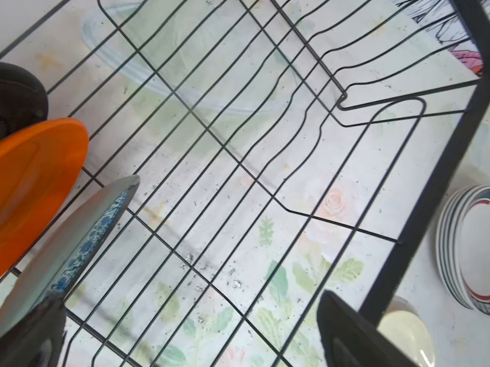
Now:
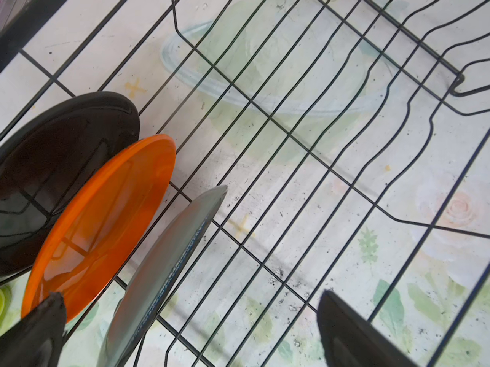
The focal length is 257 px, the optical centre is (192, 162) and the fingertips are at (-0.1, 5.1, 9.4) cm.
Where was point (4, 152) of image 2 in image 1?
out of view
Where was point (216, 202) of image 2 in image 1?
[128, 188]
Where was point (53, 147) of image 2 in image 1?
out of view
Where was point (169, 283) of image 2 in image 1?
[78, 271]
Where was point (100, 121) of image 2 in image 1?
out of view
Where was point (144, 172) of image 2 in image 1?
[52, 156]
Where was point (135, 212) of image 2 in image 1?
[40, 197]
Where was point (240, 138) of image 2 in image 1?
[161, 127]
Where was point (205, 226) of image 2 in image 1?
[119, 214]
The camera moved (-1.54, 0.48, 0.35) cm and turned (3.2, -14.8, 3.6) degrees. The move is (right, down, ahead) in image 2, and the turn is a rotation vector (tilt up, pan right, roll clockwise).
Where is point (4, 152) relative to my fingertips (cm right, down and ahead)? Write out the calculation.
Same point in image 1: out of view, so can't triangulate
Depth by eye ≈ 13.3 cm
Right of the camera = (x - centre x) × depth / focal length = (4 - 192) × 13.3 / 257 = -9.7 cm
Down from the camera = (y - centre y) × depth / focal length = (152 - 162) × 13.3 / 257 = -0.5 cm
From the fingertips = (right, down, depth) - fingertips = (-9.7, -0.5, 13.3) - (-0.1, 5.1, 9.4) = (-9.6, -5.6, 3.9) cm
If I closed now, would that point be between the fingertips? no
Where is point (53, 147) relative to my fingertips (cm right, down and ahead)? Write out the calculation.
Same point in image 1: out of view, so can't triangulate
Depth by eye ≈ 15.8 cm
Right of the camera = (x - centre x) × depth / focal length = (53 - 192) × 15.8 / 257 = -8.5 cm
Down from the camera = (y - centre y) × depth / focal length = (147 - 162) × 15.8 / 257 = -0.9 cm
From the fingertips = (right, down, depth) - fingertips = (-8.5, -0.9, 15.8) - (-0.1, 5.1, 9.4) = (-8.4, -6.0, 6.4) cm
If I closed now, would that point be between the fingertips? no
